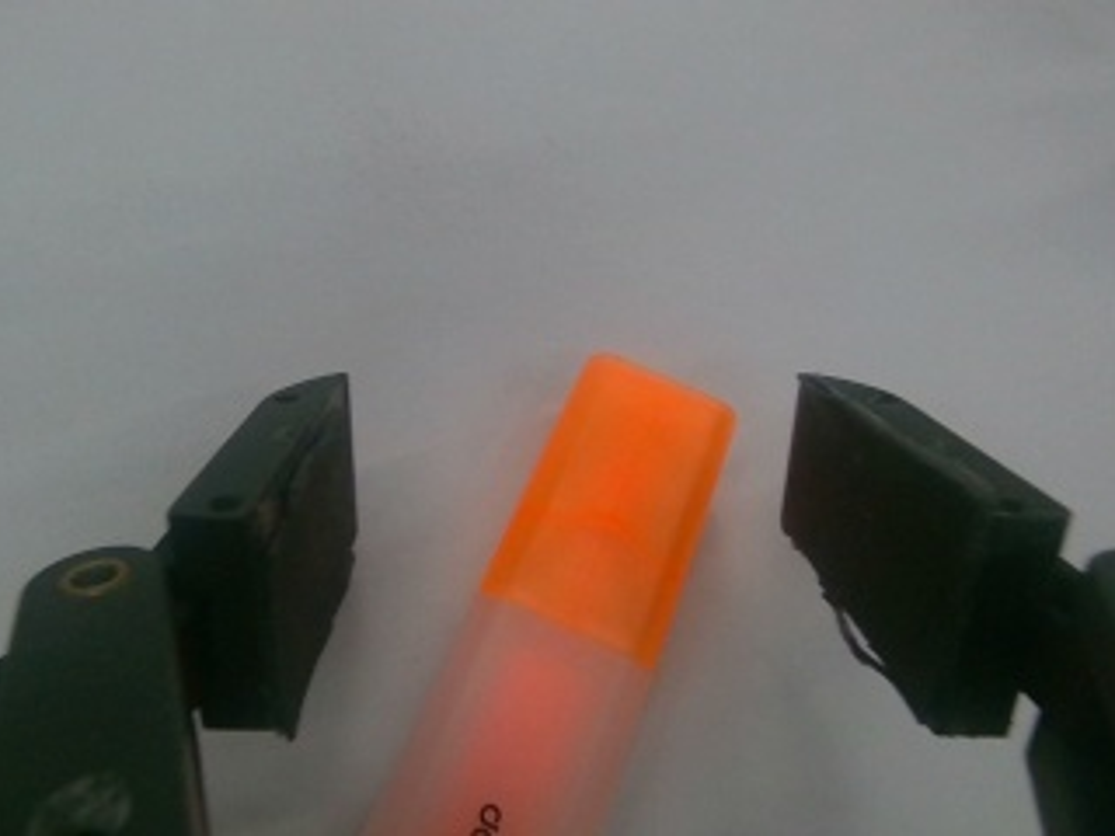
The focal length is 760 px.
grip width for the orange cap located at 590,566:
23 millimetres
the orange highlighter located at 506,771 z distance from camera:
85 millimetres
